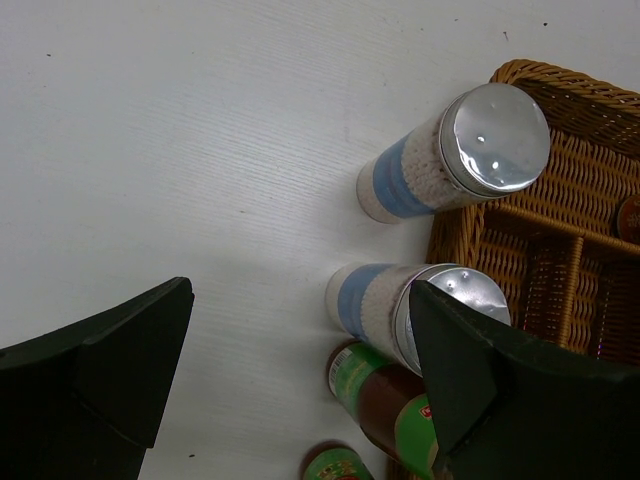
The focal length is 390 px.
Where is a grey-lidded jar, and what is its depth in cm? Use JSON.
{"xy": [483, 150], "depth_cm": 19.3}
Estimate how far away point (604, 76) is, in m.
0.400
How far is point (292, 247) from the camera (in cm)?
32.1
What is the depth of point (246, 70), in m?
0.320
